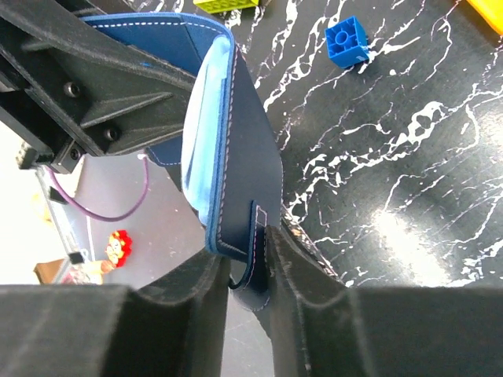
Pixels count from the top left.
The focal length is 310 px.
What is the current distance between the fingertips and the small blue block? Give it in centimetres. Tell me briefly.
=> Approximately 25.5 centimetres.
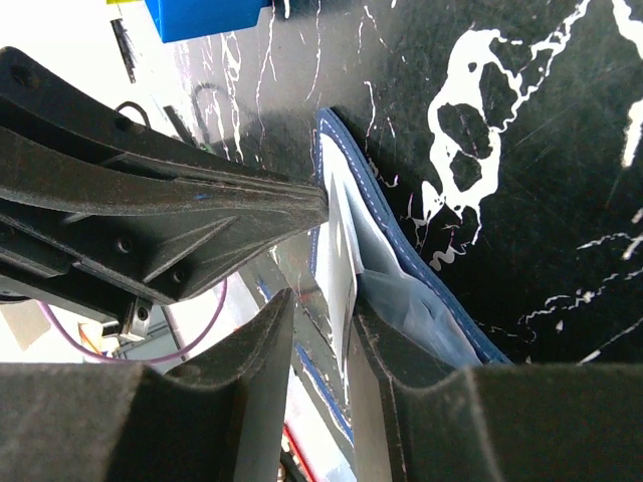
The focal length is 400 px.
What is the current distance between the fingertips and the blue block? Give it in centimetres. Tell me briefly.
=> Approximately 11.0 centimetres.
